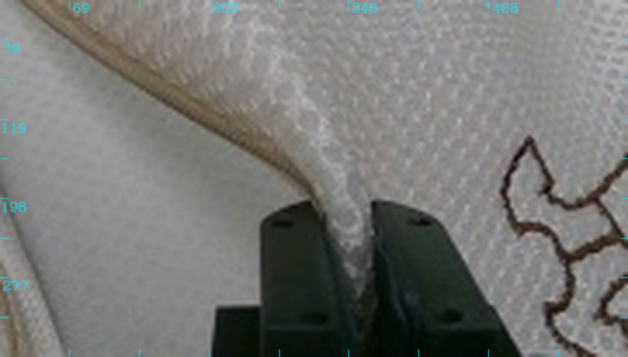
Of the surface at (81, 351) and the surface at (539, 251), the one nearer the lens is the surface at (81, 351).
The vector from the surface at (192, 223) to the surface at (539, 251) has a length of 0.081 m.
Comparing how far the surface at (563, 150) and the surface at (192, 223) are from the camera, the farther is the surface at (563, 150).
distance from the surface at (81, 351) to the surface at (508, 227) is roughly 0.099 m
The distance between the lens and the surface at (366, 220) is 0.113 m.
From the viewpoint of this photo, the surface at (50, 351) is 0.134 m away.
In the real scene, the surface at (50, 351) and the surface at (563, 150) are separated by 0.130 m, point to point.
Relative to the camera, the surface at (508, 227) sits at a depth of 0.177 m.
